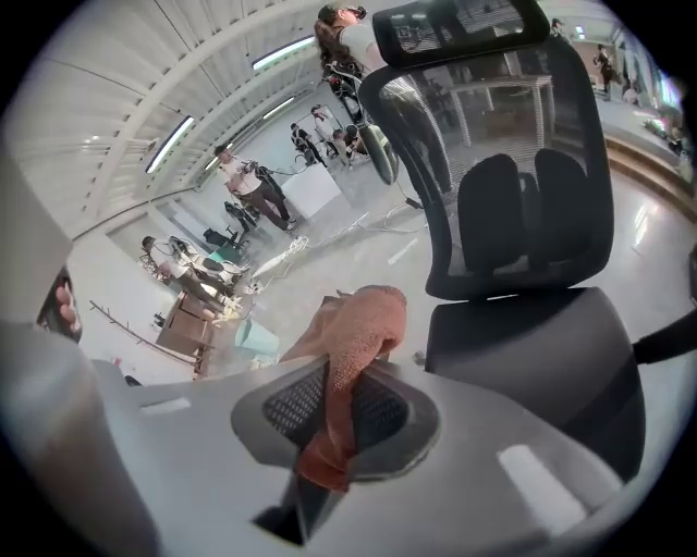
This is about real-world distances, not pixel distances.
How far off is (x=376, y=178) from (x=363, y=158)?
146.7 centimetres

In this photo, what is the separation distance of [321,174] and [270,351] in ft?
8.497

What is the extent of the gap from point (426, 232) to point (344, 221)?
1065mm

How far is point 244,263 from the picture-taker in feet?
11.225

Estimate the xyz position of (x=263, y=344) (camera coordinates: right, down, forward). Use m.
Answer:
(-0.631, 0.543, 1.155)

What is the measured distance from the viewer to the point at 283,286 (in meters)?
1.829

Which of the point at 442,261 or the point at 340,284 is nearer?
the point at 442,261

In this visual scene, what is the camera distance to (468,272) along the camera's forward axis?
0.308 m

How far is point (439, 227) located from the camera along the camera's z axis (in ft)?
0.995

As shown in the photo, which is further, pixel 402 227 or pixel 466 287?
pixel 402 227

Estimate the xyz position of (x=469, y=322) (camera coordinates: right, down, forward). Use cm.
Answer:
(29.7, 11.4, 32.7)

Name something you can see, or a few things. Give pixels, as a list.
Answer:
- cloth (355,326)

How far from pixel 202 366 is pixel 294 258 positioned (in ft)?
7.460

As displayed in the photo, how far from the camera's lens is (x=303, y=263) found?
1.879 meters

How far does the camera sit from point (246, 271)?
3018 millimetres

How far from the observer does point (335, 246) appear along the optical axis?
170.8 centimetres

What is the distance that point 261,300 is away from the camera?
1.934 meters

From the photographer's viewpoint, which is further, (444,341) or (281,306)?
(281,306)
